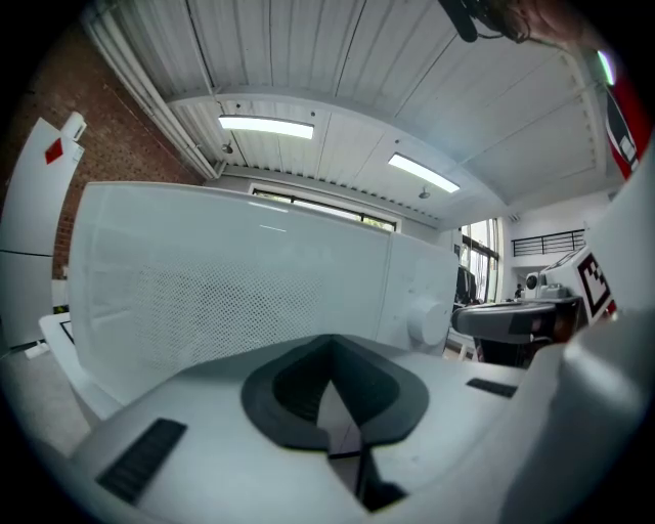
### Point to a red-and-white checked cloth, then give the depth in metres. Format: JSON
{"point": null, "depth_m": null}

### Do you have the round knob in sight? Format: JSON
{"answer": true}

